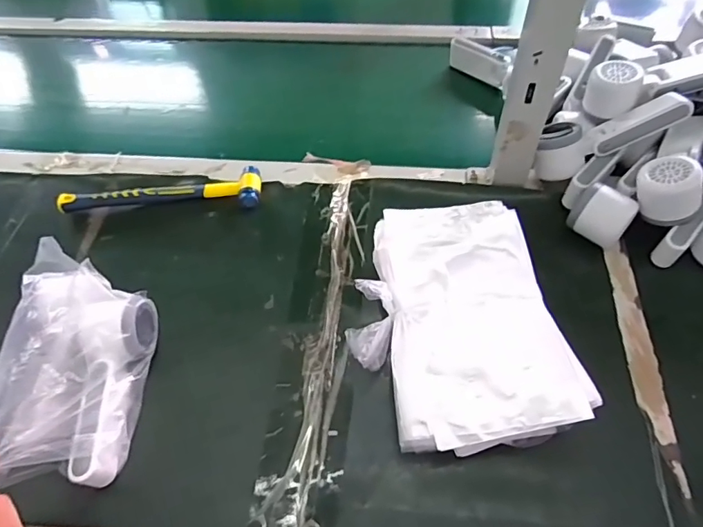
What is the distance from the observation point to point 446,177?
24.09 inches

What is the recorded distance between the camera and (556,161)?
572mm

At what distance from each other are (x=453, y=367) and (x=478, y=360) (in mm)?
23

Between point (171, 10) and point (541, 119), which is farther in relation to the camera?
point (171, 10)

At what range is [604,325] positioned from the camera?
19.27 inches

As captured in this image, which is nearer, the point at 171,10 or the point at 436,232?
the point at 436,232

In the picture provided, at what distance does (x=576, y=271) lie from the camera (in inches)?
20.51

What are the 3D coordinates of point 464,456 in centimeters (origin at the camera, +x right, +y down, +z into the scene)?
(10.0, 17.0, 41.5)

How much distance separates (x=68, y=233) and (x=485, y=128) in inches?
22.01

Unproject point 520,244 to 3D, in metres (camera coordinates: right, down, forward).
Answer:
(0.171, -0.019, 0.476)

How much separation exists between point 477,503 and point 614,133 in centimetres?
42.6

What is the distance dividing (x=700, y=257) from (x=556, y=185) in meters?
0.173

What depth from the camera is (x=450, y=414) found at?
0.393m

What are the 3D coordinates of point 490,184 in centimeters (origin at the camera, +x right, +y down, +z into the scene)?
(17.3, -9.8, 58.7)

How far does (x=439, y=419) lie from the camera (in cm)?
39.2

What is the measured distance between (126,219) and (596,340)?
0.555 metres

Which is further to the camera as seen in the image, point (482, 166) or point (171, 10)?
point (171, 10)

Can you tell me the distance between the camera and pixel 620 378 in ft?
1.496

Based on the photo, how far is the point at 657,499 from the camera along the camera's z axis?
39.3cm

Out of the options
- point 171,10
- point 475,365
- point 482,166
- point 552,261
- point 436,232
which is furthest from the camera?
point 171,10

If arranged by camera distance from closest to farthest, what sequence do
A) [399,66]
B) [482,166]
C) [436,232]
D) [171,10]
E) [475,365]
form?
[475,365] < [436,232] < [482,166] < [399,66] < [171,10]

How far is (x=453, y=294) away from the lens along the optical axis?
439mm

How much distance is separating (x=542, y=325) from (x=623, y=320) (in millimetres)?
117
